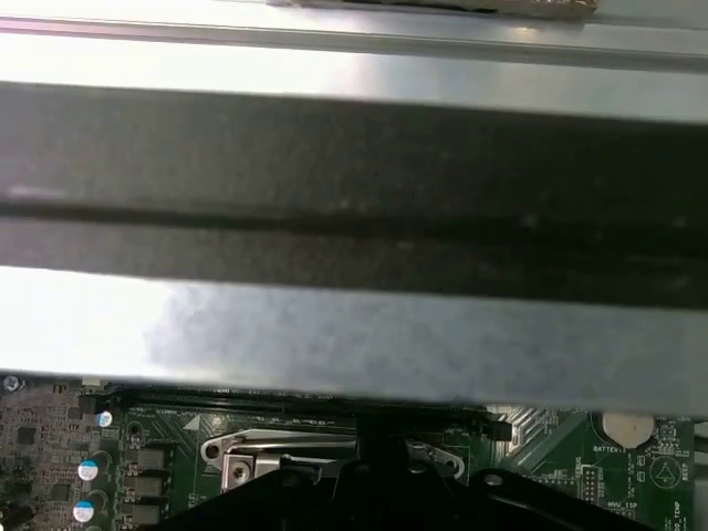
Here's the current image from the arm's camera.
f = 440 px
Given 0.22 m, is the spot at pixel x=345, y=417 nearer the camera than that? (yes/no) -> yes
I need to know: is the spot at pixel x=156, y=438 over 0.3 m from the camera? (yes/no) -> no
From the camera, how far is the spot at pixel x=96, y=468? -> 0.163 m
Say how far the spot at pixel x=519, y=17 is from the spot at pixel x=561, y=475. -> 0.207 m
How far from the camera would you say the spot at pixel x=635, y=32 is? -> 0.211 m
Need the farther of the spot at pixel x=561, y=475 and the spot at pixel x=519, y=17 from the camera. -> the spot at pixel x=519, y=17
